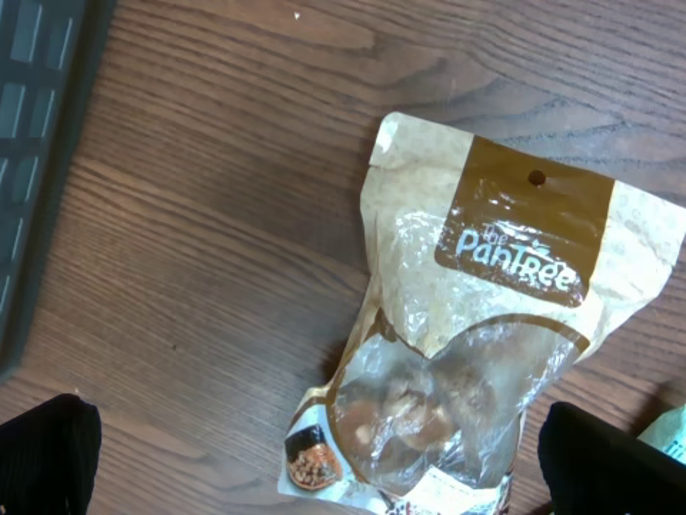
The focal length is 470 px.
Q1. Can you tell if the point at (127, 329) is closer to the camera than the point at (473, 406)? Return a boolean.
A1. False

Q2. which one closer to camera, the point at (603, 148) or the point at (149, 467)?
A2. The point at (603, 148)

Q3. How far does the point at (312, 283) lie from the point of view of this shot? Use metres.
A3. About 0.278 m

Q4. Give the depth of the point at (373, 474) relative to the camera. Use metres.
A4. About 0.251 m

